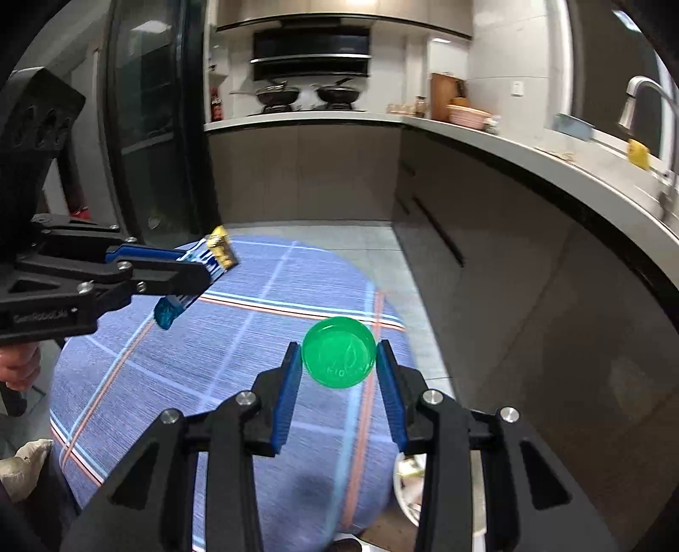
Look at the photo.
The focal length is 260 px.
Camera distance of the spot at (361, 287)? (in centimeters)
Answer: 39.1 centimeters.
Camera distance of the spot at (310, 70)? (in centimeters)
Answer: 147.9 centimeters.
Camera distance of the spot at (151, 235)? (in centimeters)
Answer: 111.0 centimeters.
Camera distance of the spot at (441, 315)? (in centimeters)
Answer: 97.6 centimeters.
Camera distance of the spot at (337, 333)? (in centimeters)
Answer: 13.0 centimeters.
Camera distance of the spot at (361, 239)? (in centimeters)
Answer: 169.0 centimeters.
